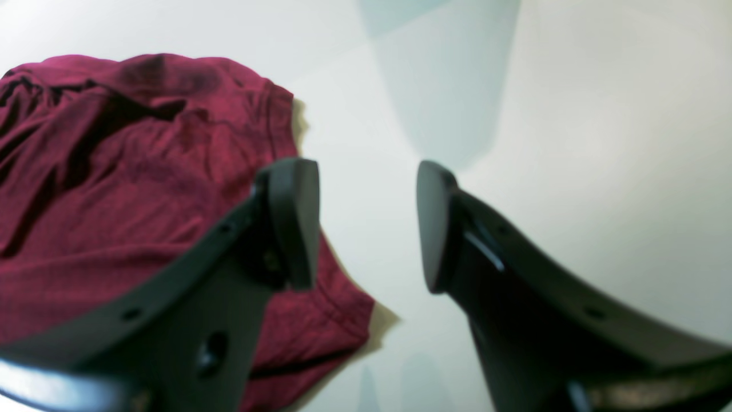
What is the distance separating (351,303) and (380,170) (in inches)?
3.77

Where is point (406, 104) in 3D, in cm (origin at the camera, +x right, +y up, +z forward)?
(3.3, 8.4, 25.7)

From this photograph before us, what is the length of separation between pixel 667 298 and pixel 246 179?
10.71 inches

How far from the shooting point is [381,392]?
0.165 m

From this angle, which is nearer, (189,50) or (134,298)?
(134,298)

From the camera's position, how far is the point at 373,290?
189 millimetres

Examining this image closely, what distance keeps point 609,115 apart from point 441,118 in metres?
0.131

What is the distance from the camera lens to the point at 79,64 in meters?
0.280

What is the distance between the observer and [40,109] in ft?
0.860

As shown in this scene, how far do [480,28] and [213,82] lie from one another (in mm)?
249

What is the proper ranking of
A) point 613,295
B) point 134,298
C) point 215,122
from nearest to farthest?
point 134,298 → point 613,295 → point 215,122

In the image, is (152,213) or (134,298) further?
(152,213)

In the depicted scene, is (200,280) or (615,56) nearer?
(200,280)

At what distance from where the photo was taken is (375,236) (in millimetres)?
205

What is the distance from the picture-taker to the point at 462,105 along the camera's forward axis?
254mm

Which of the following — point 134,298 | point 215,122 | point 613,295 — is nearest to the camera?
point 134,298

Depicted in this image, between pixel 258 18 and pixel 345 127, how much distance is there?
0.171 meters

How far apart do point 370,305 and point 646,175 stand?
0.700 feet

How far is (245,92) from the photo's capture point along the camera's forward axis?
10.22 inches

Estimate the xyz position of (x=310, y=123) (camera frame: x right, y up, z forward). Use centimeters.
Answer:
(-4.5, 6.7, 25.2)

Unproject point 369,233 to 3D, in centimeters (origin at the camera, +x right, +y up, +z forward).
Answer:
(0.2, -1.8, 20.6)

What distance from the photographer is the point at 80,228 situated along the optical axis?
215mm

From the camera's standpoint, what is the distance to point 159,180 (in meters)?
0.230
